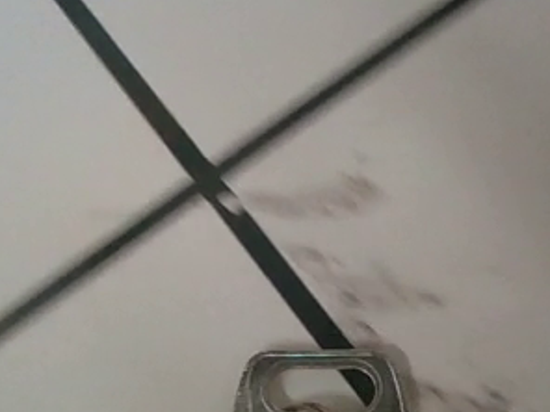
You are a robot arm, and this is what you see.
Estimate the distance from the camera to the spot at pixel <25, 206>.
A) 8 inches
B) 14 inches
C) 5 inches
C) 5 inches
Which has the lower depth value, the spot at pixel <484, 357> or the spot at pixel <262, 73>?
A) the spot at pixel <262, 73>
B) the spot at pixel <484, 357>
B) the spot at pixel <484, 357>
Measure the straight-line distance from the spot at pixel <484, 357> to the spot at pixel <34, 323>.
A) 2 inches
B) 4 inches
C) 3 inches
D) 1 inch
C) 3 inches
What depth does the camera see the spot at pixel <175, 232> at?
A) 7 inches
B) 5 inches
B) 5 inches
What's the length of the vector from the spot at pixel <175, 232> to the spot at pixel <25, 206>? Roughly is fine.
1 inch
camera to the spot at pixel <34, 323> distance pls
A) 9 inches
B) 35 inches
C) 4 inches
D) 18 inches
C) 4 inches
